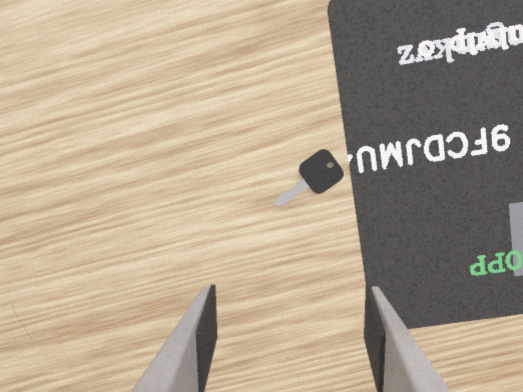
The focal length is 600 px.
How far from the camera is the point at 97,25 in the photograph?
349 millimetres

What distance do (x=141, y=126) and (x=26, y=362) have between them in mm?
181

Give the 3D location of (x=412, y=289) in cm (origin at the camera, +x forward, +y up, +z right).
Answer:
(37.2, -5.9, 9.4)

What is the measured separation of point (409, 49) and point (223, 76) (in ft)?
0.35

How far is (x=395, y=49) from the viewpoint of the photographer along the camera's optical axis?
34.0cm

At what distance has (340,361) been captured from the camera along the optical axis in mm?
387

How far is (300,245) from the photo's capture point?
1.217ft

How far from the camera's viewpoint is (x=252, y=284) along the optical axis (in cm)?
37.9

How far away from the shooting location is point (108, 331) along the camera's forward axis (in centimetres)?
39.3

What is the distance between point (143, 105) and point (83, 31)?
5.3 cm

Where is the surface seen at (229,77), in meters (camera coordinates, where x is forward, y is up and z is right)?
(0.351, 0.069, -0.019)

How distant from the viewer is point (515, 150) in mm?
348

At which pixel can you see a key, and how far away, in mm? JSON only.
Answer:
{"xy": [315, 176], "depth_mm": 357}

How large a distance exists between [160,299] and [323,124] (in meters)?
0.15

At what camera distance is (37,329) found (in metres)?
0.40
